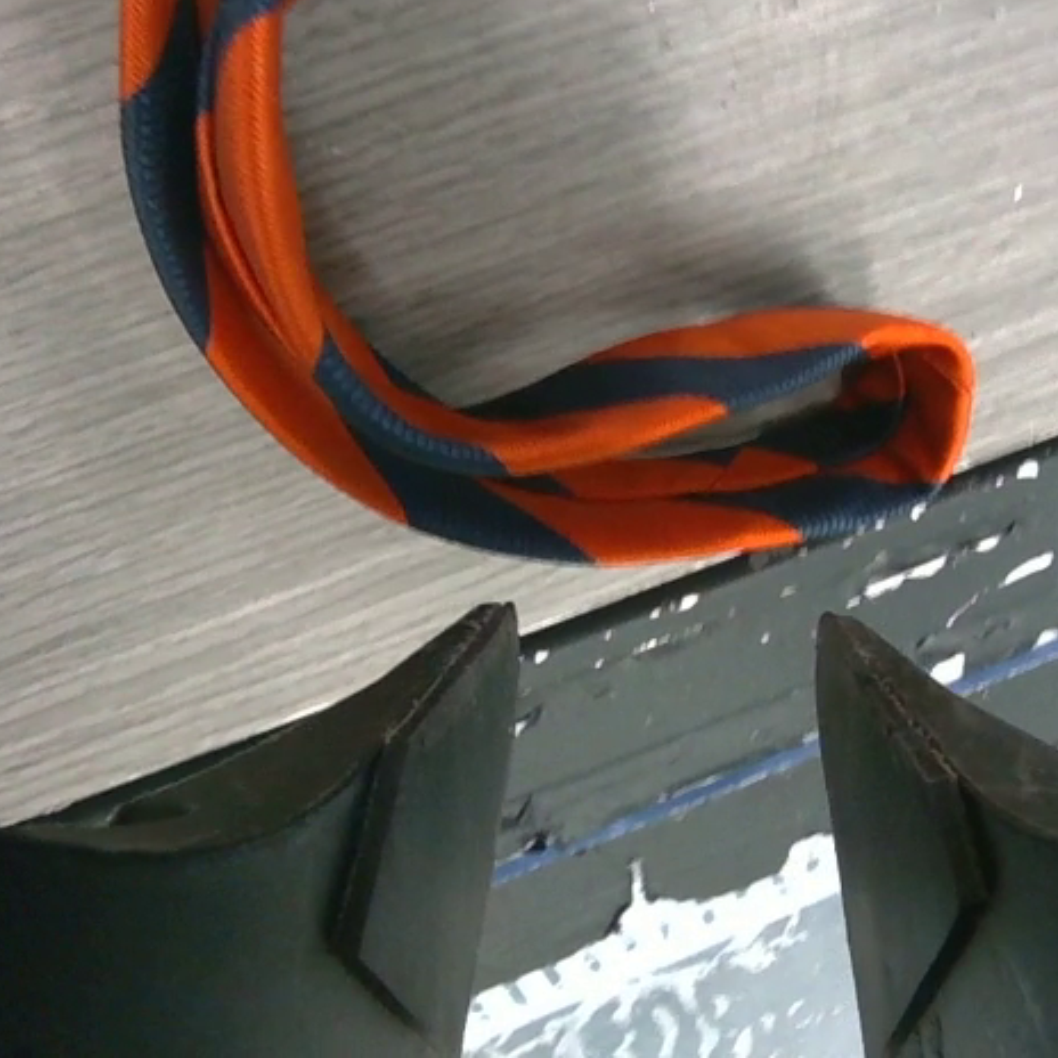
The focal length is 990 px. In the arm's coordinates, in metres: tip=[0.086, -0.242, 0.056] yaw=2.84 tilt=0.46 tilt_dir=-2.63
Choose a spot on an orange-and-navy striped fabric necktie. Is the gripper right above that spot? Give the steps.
Orange-and-navy striped fabric necktie: at (655, 505)
Going straight down, the gripper lands at: (585, 487)
Offset right in the image ≈ 0.005 m
Offset up in the image ≈ 0.010 m
Image right, in the arm's axes = (cos(yaw), sin(yaw)) = (cos(2.84), sin(2.84)) = (-0.955, 0.297)
Image up, in the arm's axes = (-sin(yaw), cos(yaw)) = (-0.297, -0.955)
Move = offset right * image right + offset up * image up = 0.005 * (-0.955, 0.297) + 0.010 * (-0.297, -0.955) = (-0.008, -0.008) m
Target = tip + move = (0.086, -0.242) + (-0.008, -0.008) = (0.078, -0.250) m
Distance to move = sqrt((-0.008)^2 + (-0.008)^2) = 0.011 m
Lined up (within 0.02 m)? 0.011 < 0.02, so yes
